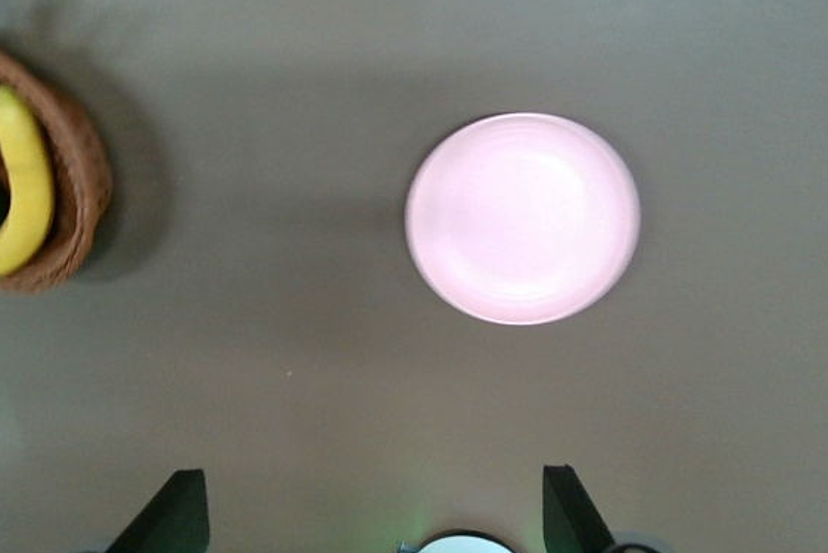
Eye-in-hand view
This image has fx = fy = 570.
The TCP must translate sideways to align with the pink plate at (523, 218), by 11 cm to the right.
Viewed through the wrist-mounted camera, the pink plate at (523, 218) is displaced vertically from the gripper's boresight by 6 cm up.
The approach-axis offset between the TCP and the pink plate at (523, 218) is 36 cm.
